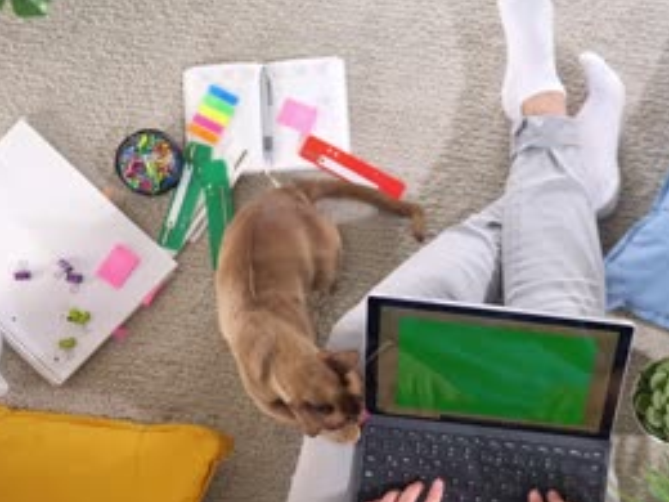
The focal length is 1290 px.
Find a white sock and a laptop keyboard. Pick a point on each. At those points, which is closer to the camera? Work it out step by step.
White sock: at (526, 34), depth ≈ 186.7 cm
Laptop keyboard: at (482, 469), depth ≈ 159.6 cm
Depths: 159.6 < 186.7
Answer: laptop keyboard
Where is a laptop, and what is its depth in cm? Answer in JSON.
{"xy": [487, 418], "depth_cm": 158.1}
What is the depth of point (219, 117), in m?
1.925
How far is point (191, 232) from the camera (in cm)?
190.6
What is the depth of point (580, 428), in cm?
156.9
